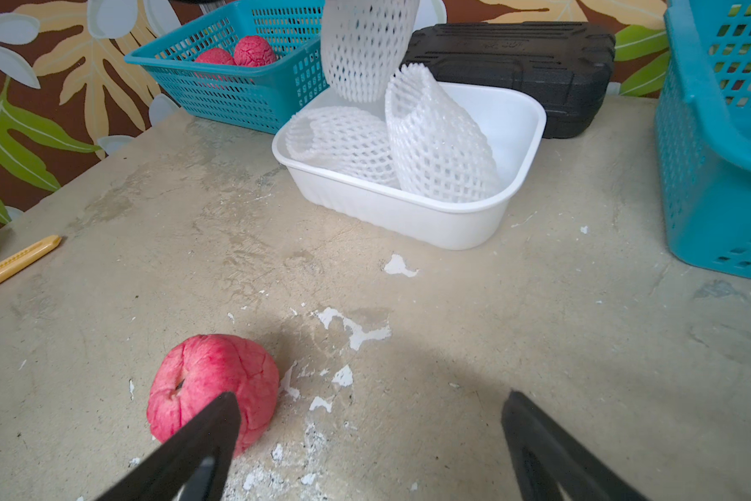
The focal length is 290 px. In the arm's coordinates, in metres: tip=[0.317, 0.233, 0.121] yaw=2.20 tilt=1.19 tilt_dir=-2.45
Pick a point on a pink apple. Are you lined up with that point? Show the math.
Pink apple: at (214, 364)
Where the gripper would land if lowered straight down: (398, 458)
Error right in the picture ≈ -0.096 m
Error up in the picture ≈ 0.034 m
Picture right, in the arm's axes = (cos(yaw), sin(yaw)) = (cos(2.20), sin(2.20)) = (-0.589, 0.808)
Picture up, in the arm's axes = (-sin(yaw), cos(yaw)) = (-0.808, -0.589)
Move = error right × picture right + error up × picture up = -0.096 × (-0.589, 0.808) + 0.034 × (-0.808, -0.589) = (0.029, -0.098) m
Goal = tip + move = (0.317, 0.233) + (0.029, -0.098) = (0.346, 0.135) m
Length of the move = √(0.029² + (-0.098)²) = 0.102 m
Lined up (within 0.02 m)? 0.102 ≥ 0.02, so no
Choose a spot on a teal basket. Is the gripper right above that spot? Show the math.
Teal basket: at (253, 97)
Where the gripper would land if lowered straight down: (398, 458)
Error right in the picture ≈ -0.158 m
Error up in the picture ≈ 0.354 m
Picture right, in the arm's axes = (cos(yaw), sin(yaw)) = (cos(2.20), sin(2.20)) = (-0.589, 0.808)
Picture up, in the arm's axes = (-sin(yaw), cos(yaw)) = (-0.808, -0.589)
Move = error right × picture right + error up × picture up = -0.158 × (-0.589, 0.808) + 0.354 × (-0.808, -0.589) = (-0.193, -0.336) m
Goal = tip + move = (0.317, 0.233) + (-0.193, -0.336) = (0.124, -0.103) m
Length of the move = √((-0.193)² + (-0.336)²) = 0.387 m
Lined up (within 0.02 m)? 0.387 ≥ 0.02, so no
